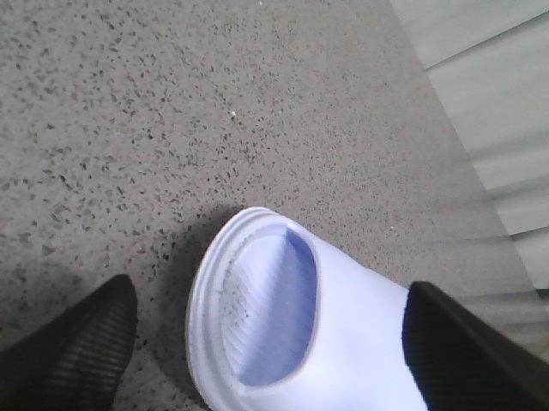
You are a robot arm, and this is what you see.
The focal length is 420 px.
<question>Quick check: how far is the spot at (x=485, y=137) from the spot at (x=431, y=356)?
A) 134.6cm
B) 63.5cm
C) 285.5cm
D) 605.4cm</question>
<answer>B</answer>
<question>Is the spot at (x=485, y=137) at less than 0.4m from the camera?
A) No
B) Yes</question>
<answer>A</answer>
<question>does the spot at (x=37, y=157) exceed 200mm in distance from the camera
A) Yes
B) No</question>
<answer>B</answer>
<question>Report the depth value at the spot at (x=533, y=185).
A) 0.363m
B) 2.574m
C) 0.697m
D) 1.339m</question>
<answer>C</answer>
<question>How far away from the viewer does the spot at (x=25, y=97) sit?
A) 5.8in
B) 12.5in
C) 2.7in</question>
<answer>A</answer>
